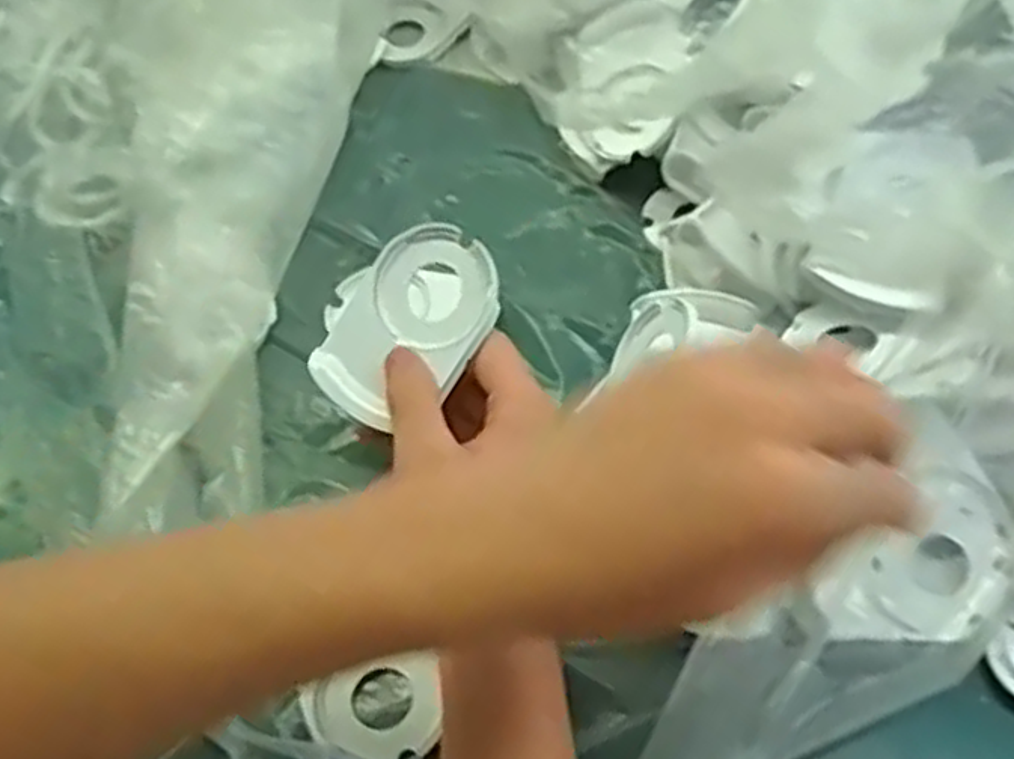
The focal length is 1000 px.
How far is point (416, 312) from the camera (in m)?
0.402
